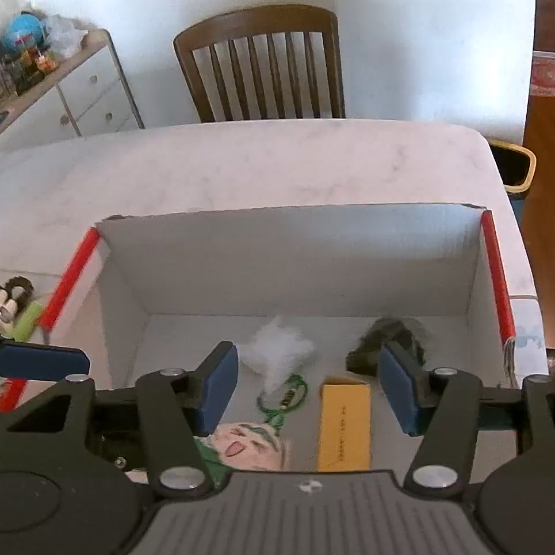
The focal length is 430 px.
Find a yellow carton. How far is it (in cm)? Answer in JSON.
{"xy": [345, 426], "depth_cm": 24.2}
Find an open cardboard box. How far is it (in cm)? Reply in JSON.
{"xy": [291, 251], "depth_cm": 29.4}
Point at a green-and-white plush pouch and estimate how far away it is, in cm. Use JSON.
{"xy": [251, 446], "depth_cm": 23.6}
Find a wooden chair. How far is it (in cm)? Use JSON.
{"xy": [262, 67], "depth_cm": 112.8}
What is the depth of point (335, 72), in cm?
104.8
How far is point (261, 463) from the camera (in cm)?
22.8
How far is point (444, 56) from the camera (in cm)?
110.2
